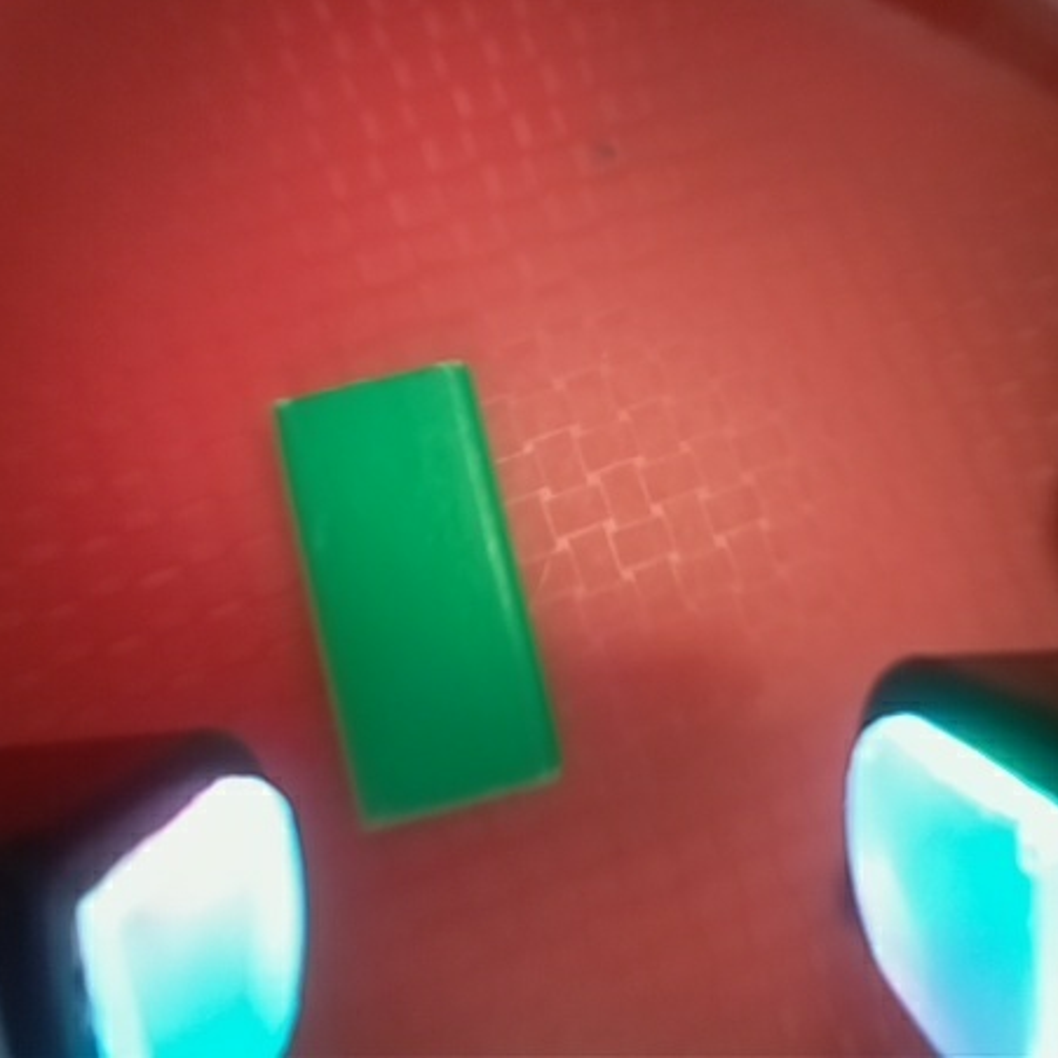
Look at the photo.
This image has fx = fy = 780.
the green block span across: 2.8 centimetres
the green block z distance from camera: 10.7 centimetres
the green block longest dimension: 6.0 centimetres
